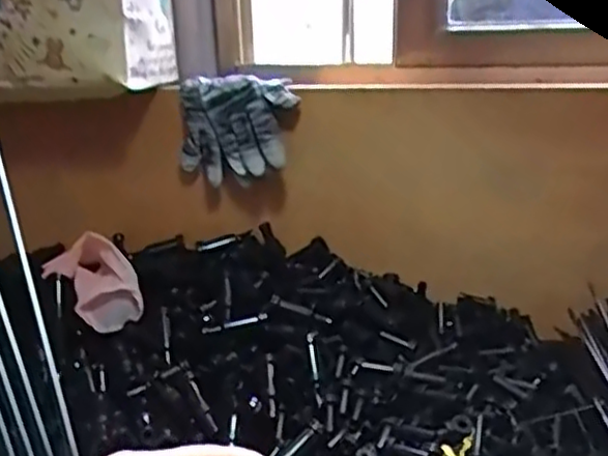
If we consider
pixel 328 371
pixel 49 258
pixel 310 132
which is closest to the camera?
pixel 328 371

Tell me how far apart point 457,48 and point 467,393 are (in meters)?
0.398

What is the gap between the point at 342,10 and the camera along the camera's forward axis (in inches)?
37.87

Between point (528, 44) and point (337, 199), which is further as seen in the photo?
point (528, 44)

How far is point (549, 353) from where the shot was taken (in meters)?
0.729

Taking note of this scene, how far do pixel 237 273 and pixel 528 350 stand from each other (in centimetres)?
31.1

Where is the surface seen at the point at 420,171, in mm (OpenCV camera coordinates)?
(123, -60, 772)

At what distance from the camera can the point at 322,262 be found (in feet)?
2.622

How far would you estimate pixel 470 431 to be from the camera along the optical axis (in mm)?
624

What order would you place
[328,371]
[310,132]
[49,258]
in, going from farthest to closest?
[49,258], [310,132], [328,371]

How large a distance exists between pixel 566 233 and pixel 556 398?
219mm

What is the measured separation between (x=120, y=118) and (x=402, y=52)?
326 millimetres

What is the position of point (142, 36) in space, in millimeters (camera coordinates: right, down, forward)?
(-166, -196, 729)

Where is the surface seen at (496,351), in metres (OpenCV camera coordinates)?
(0.194, 0.125, 0.736)

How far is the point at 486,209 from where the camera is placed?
796 millimetres

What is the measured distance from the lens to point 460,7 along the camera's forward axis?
0.811 m

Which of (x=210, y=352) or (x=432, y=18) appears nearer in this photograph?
(x=210, y=352)

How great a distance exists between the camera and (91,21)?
0.701 m

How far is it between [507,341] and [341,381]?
0.190 m

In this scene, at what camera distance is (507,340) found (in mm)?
751

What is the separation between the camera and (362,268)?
0.803 metres

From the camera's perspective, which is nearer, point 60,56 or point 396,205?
point 60,56

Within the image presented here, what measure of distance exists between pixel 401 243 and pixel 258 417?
262 mm
